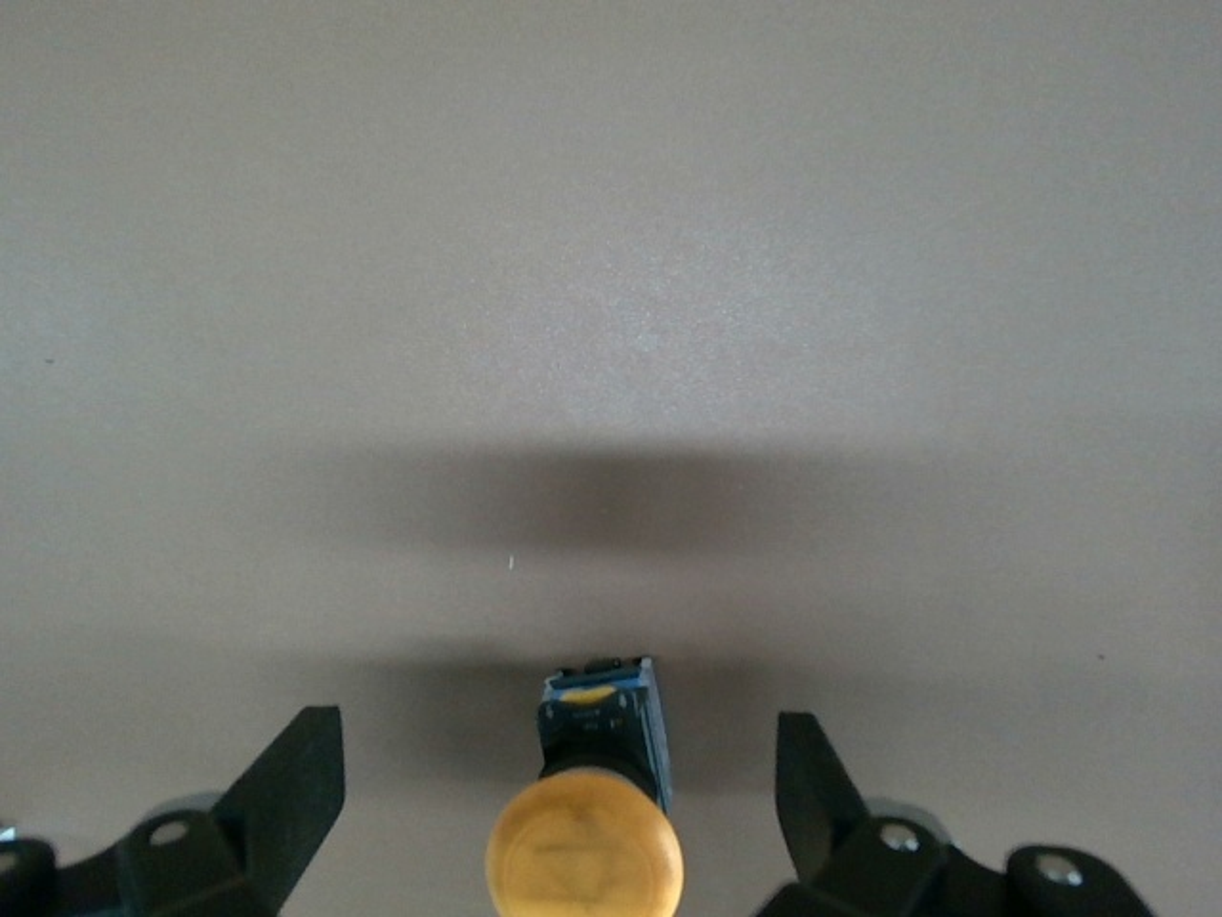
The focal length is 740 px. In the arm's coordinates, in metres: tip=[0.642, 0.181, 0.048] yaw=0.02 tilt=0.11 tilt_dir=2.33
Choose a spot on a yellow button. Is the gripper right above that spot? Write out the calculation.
Yellow button: pixel (583, 862)
Spot straight below the gripper: (567, 730)
Gap right in the picture: about 0.007 m
Gap up in the picture: about -0.014 m
Picture right, in the arm's axes = (cos(yaw), sin(yaw)) = (cos(0.02), sin(0.02)) = (1.000, 0.020)
Picture up, in the arm's axes = (-sin(yaw), cos(yaw)) = (-0.020, 1.000)
Move = gap right * picture right + gap up * picture up = 0.007 * (1.000, 0.020) + (-0.014) * (-0.020, 1.000) = (0.007, -0.014) m
New position = tip + move = (0.642, 0.181) + (0.007, -0.014) = (0.649, 0.167) m
Length of the move = sqrt(0.007^2 + (-0.014)^2) = 0.016 m
Lined up (within 0.02 m)? 0.016 < 0.02, so yes
